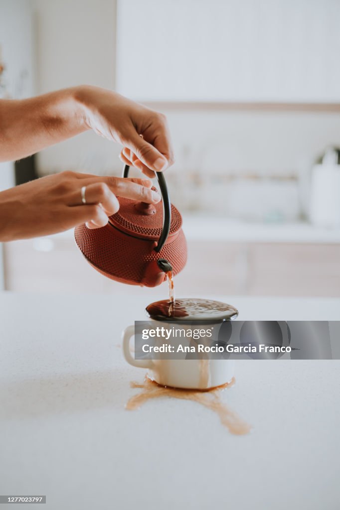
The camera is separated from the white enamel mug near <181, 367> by 64.9 cm.
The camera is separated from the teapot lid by 67.1 cm.
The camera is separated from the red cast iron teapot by 64.9 cm.
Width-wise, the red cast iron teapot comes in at 13.2 cm.
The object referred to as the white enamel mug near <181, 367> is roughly 12.0 cm long.
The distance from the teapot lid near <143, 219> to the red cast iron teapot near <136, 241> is 3.3 cm.
